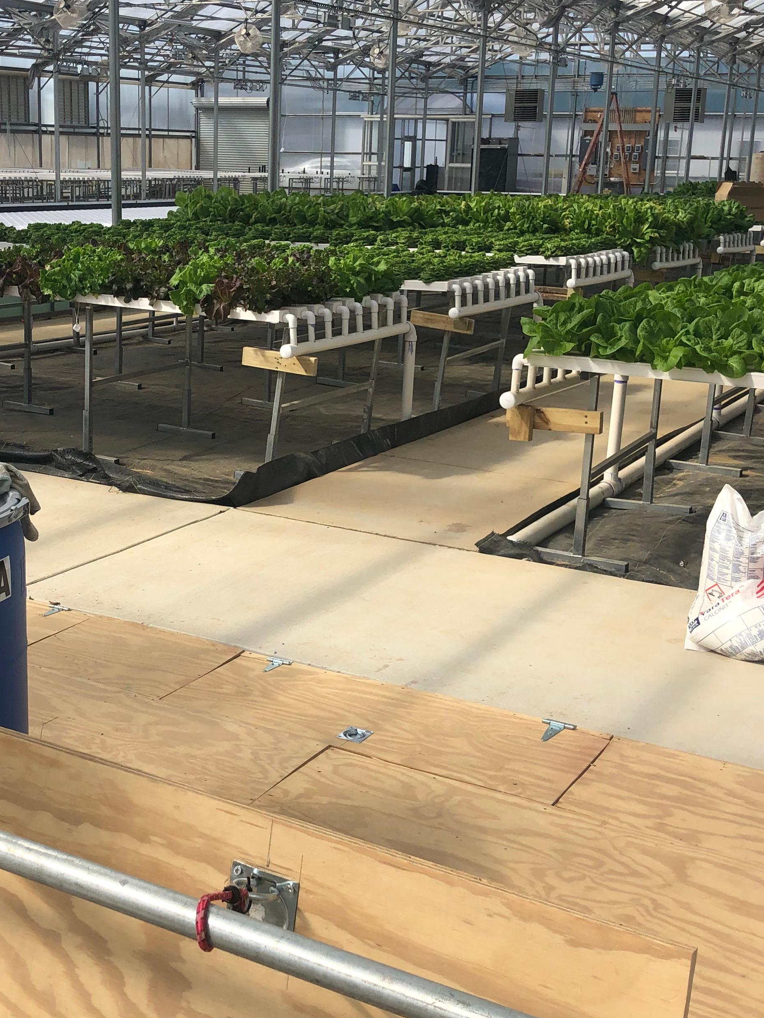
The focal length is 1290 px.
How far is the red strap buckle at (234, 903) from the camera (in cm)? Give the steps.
Edges: (248, 888), (197, 942)
Actual size ≈ 9.8 cm
Size in the image = √((248 − 197)² + (942 − 888)²) = 74 px
Distance = focal length × actual size ÷ size in the image = 1290 × 9.8 ÷ 74 = 170.8 cm
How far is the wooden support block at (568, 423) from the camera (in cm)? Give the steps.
Edges: (533, 417), (602, 423)
Actual size ≈ 30.5 cm
Size in the image = √((602 − 533)² + (423 − 417)²) = 69 px
Distance = focal length × actual size ÷ size in the image = 1290 × 30.5 ÷ 69 = 570.2 cm
